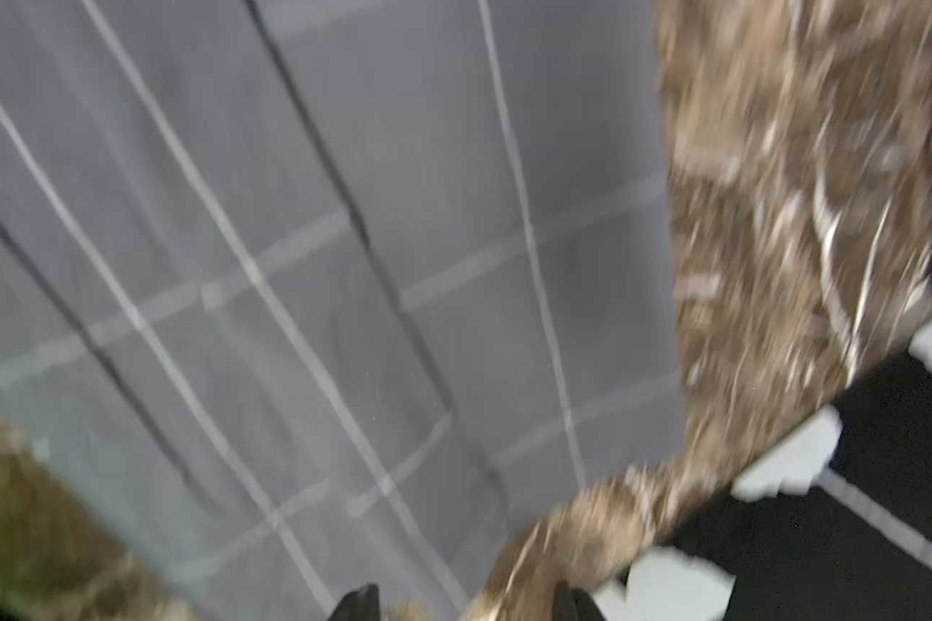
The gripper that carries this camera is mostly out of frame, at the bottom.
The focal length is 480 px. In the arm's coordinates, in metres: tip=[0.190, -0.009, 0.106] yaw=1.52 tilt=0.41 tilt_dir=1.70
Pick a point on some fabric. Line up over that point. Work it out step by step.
Fabric: at (239, 157)
Going straight down, the gripper lands at: (355, 371)
Offset right in the image ≈ -0.030 m
Offset up in the image ≈ 0.073 m
Image right, in the arm's axes = (cos(yaw), sin(yaw)) = (cos(1.52), sin(1.52)) = (0.051, 0.999)
Image up, in the arm's axes = (-sin(yaw), cos(yaw)) = (-0.999, 0.051)
Move = offset right × image right + offset up × image up = -0.030 × (0.051, 0.999) + 0.073 × (-0.999, 0.051) = (-0.074, -0.026) m
Target = tip + move = (0.190, -0.009) + (-0.074, -0.026) = (0.116, -0.035) m
Length of the move = √((-0.074)² + (-0.026)²) = 0.078 m
Lined up before moving (within 0.02 m)? 0.078 ≥ 0.02, so no
